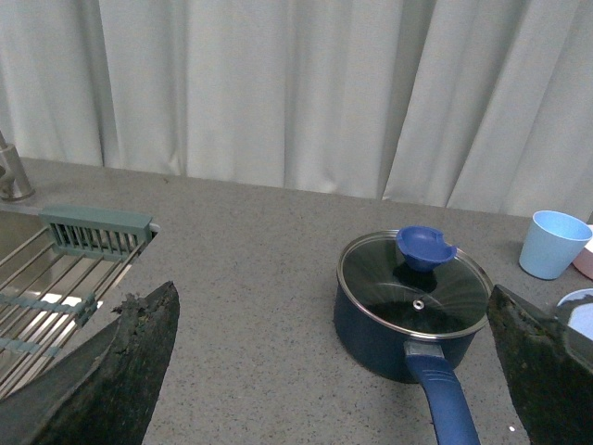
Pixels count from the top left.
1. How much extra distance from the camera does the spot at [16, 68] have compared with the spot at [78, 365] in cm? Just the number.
61.5
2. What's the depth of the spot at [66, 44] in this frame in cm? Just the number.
64.5
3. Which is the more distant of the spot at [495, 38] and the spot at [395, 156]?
spot at [395, 156]
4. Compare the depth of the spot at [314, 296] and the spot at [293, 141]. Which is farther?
spot at [293, 141]
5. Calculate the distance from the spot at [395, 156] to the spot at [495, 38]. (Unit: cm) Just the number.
23.0
